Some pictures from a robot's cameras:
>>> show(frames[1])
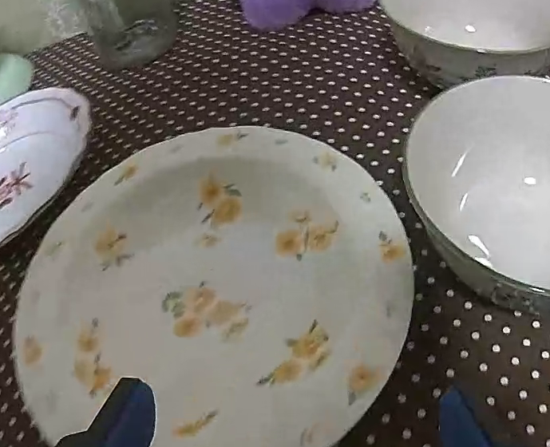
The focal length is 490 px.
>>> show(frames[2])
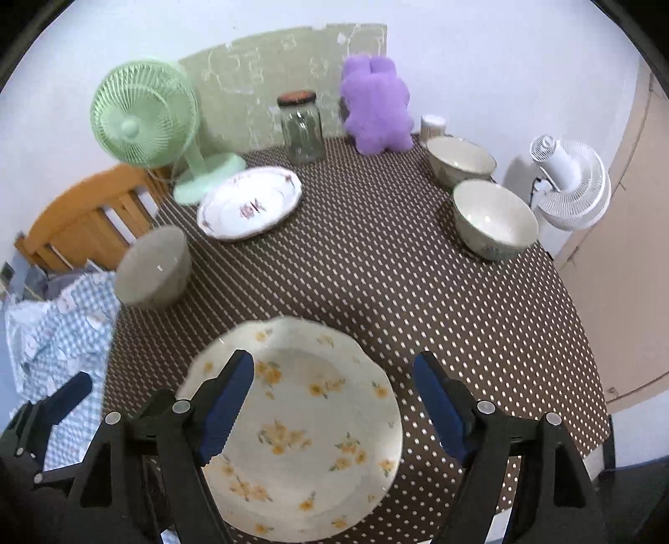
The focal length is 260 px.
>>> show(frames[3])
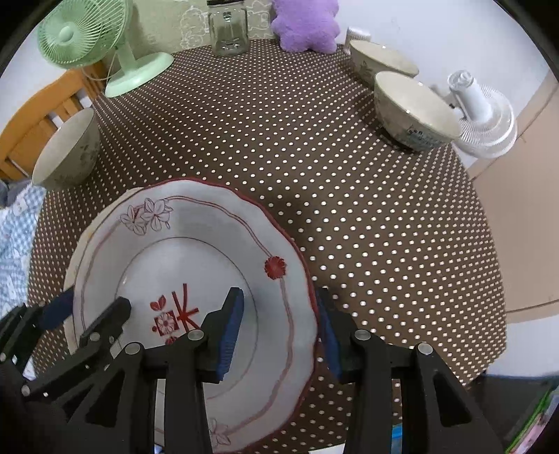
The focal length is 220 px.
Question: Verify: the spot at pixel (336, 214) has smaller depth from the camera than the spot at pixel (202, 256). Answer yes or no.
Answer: no

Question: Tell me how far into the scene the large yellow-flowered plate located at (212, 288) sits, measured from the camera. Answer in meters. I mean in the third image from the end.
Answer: About 0.254 m from the camera.

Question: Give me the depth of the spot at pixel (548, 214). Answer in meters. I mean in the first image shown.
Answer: Roughly 0.220 m from the viewpoint.

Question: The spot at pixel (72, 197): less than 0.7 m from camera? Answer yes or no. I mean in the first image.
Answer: yes

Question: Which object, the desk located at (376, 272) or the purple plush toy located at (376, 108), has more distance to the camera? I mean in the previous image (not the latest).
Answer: I think the purple plush toy.

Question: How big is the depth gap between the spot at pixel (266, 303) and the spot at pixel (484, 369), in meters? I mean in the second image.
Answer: by 0.065 m

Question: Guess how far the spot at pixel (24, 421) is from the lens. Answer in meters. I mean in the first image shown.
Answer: It's about 0.233 m away.

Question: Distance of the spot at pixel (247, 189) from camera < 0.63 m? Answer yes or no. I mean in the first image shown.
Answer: yes

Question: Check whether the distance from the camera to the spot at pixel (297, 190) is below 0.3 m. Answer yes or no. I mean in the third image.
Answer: yes

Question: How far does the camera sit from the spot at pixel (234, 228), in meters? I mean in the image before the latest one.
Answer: 0.367 m or so.

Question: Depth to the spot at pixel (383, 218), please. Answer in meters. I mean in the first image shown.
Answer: It's about 0.229 m away.

